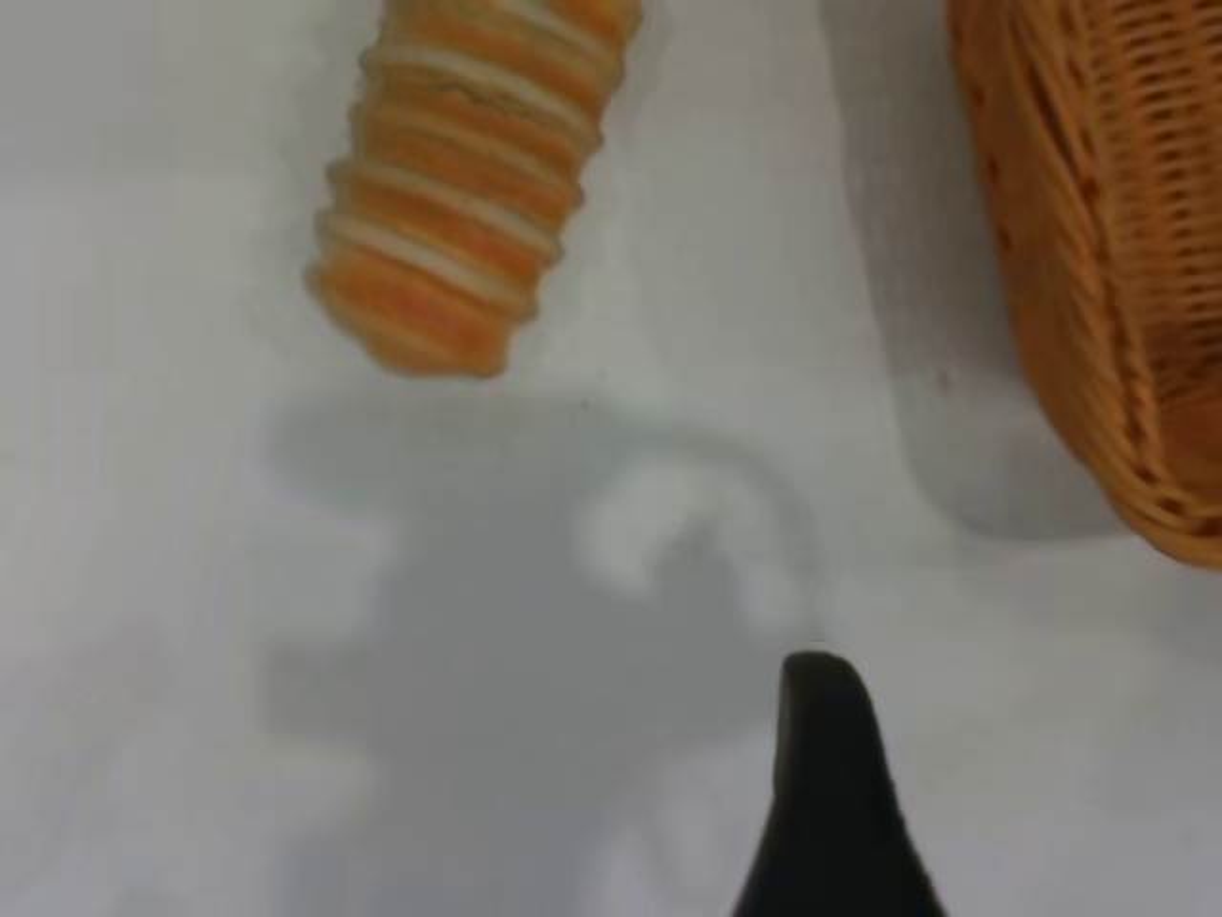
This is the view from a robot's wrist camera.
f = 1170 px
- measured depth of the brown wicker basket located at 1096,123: 25.2 cm
